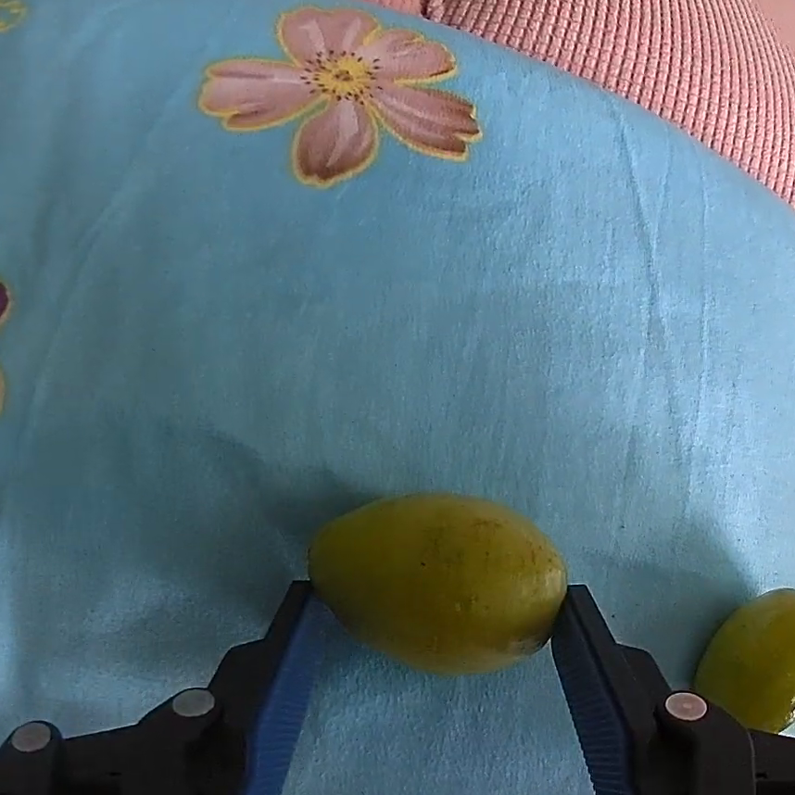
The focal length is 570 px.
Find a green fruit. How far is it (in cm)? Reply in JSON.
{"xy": [450, 585], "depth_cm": 10.2}
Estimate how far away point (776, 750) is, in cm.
6.4
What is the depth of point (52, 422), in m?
0.112
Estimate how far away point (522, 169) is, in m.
0.167
